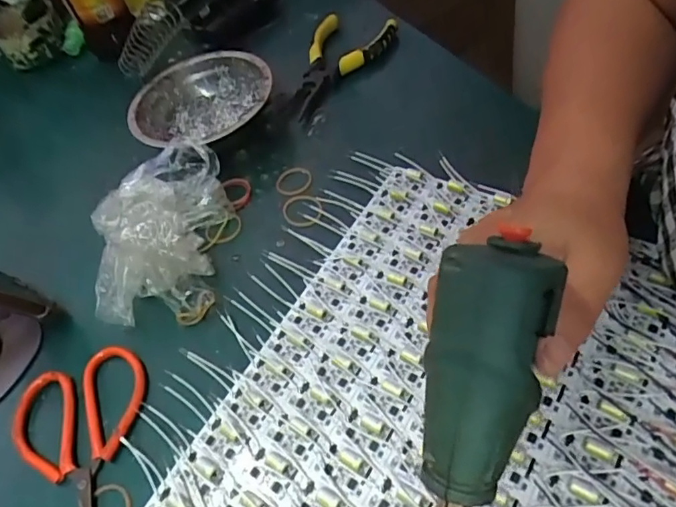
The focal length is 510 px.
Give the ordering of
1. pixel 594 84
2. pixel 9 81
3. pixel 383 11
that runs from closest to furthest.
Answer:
pixel 594 84 < pixel 383 11 < pixel 9 81

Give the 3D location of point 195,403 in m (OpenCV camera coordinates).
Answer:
(-0.088, 0.092, 0.313)

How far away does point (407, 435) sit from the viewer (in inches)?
11.02

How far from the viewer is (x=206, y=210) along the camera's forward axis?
0.38 m

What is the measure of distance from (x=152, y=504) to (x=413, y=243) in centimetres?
22.4

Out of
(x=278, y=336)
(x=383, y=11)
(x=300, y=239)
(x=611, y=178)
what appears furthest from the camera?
(x=383, y=11)

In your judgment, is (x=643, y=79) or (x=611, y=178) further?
(x=643, y=79)

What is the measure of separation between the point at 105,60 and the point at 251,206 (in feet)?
0.99

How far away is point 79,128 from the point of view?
0.64 metres

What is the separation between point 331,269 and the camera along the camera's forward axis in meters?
0.35

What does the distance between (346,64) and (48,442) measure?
0.36m

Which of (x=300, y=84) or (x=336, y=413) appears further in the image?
(x=300, y=84)

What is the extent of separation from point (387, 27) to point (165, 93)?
20.4 cm

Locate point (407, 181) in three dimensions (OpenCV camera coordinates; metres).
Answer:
(0.052, -0.054, 0.381)

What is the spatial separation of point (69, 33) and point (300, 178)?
14.19 inches

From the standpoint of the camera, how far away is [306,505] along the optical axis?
0.27 m

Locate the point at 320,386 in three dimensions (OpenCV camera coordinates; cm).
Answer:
(-1.1, 8.0, 30.4)

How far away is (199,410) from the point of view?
0.31m

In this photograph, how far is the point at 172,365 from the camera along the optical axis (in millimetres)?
324

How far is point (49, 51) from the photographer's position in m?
0.57

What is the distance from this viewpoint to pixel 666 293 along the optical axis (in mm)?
294

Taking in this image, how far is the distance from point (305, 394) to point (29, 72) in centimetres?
51.9

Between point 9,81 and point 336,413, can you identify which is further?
point 9,81
